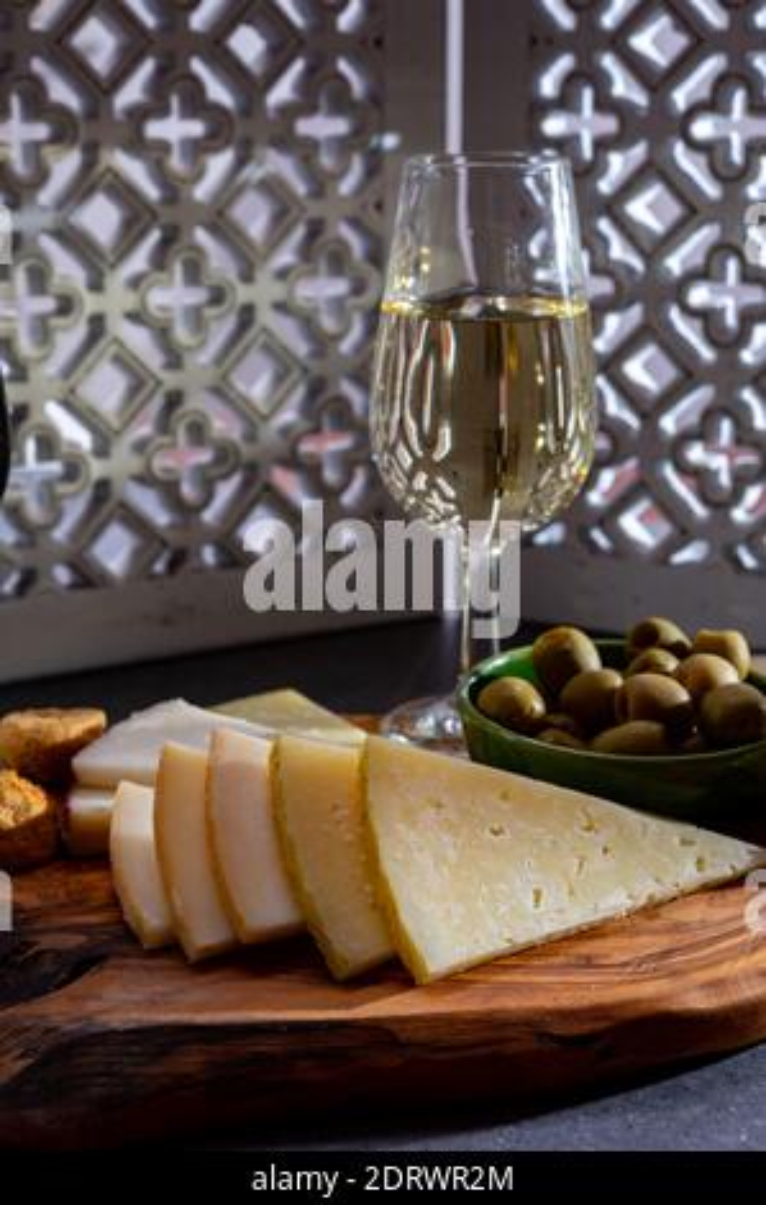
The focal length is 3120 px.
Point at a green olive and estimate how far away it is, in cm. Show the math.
Position in the image: (657, 703)
Opposite edges: (618, 690), (692, 714)
Apparent size = sqrt((692 - 618)^2 + (714 - 690)^2) = 78 px
Physical size ≈ 2.0 cm
Depth = focal length * physical size / apparent size = 3120 * 2.0 / 78 = 80.0 cm
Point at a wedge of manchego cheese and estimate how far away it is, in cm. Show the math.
Position in the image: (329, 852)
Opposite edges: (303, 739), (357, 972)
Apparent size = sqrt((357 - 303)^2 + (972 - 739)^2) = 239 px
Physical size ≈ 5.8 cm
Depth = focal length * physical size / apparent size = 3120 * 5.8 / 239 = 75.7 cm
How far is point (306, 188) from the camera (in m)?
1.063
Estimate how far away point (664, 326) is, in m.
1.062
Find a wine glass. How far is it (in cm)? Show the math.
Position in the image: (480, 362)
Opposite edges: (454, 742), (495, 157)
Apparent size = sqrt((495 - 454)^2 + (742 - 157)^2) = 586 px
Physical size ≈ 16.2 cm
Depth = focal length * physical size / apparent size = 3120 * 16.2 / 586 = 86.3 cm
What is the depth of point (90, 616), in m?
1.041
